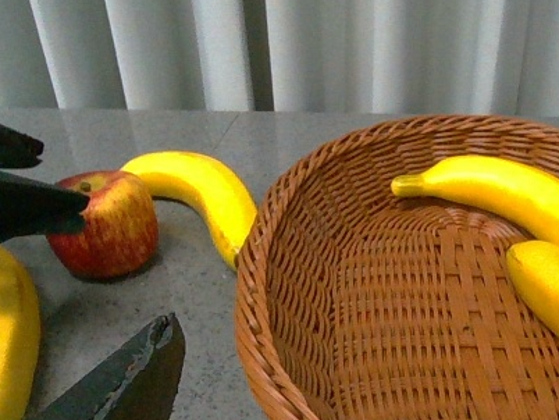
How far back from the lens is the spot at pixel column 335, row 328 in mm?
312mm

Relative to the camera, is the spot at pixel column 498, row 383 nearer than the spot at pixel column 442, row 203? Yes or no?
yes

Tell me how far it is between the spot at pixel column 442, row 203 and the spot at pixel column 524, row 280. (Unit: mm)
116mm

